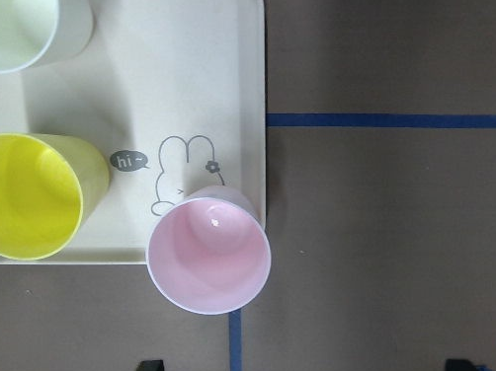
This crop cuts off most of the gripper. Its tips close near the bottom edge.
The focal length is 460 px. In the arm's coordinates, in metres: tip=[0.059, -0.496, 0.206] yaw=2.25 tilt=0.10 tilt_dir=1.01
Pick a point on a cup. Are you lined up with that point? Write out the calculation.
Cup: pixel (207, 252)
Spot straight below the gripper: (281, 221)
Error right in the image ≈ -0.059 m
Error up in the image ≈ -0.023 m
Image right, in the arm's axes = (cos(yaw), sin(yaw)) = (cos(2.25), sin(2.25)) = (-0.628, 0.778)
Image up, in the arm's axes = (-sin(yaw), cos(yaw)) = (-0.778, -0.628)
Move = error right × image right + error up × image up = -0.059 × (-0.628, 0.778) + (-0.023) × (-0.778, -0.628) = (0.055, -0.031) m
Goal = tip + move = (0.059, -0.496) + (0.055, -0.031) = (0.114, -0.527) m
Distance to move = √(0.055² + (-0.031)²) = 0.063 m
Lined up (within 0.02 m)? 0.063 ≥ 0.02, so no
